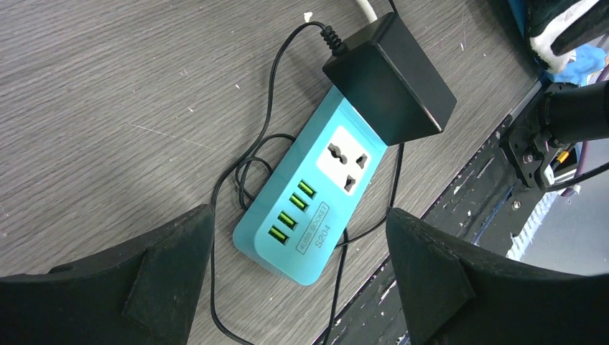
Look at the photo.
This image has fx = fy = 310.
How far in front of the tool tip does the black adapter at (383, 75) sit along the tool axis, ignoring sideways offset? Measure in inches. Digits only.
2.7
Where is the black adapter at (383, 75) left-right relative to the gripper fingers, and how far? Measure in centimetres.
4.6 right
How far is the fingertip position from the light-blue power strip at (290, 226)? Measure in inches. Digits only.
1.1
